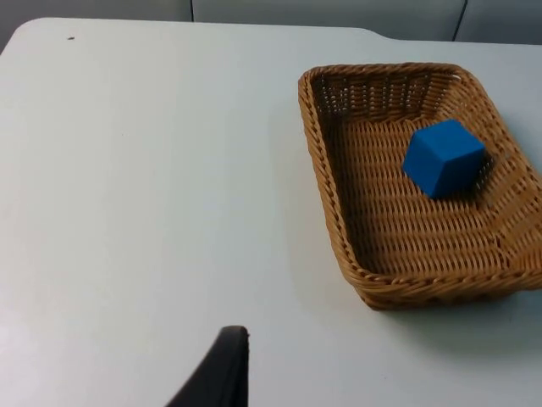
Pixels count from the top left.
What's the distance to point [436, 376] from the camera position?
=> 42 centimeters
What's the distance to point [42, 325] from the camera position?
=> 44 centimeters
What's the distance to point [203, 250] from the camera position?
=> 49 centimeters
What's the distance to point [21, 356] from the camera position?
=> 42 centimeters
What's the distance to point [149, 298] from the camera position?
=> 46 centimeters
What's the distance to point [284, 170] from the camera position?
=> 57 centimeters
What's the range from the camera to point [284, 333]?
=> 44 centimeters
